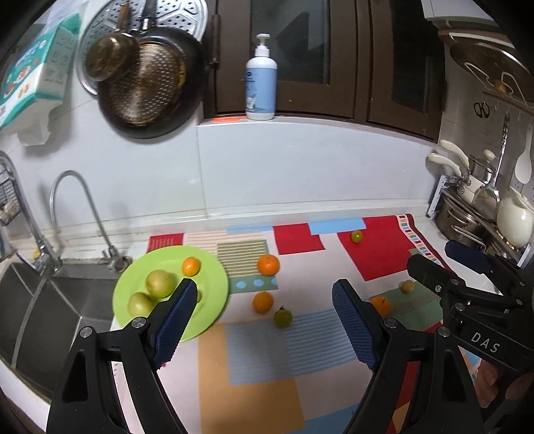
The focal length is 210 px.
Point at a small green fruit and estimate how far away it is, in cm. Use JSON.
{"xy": [282, 318], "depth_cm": 27.7}
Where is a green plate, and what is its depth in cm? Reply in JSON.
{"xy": [212, 279], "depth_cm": 34.5}
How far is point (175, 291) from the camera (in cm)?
9.5
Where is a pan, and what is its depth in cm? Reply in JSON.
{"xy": [153, 100], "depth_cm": 25.8}
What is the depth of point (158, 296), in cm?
29.6
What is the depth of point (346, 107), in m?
0.417
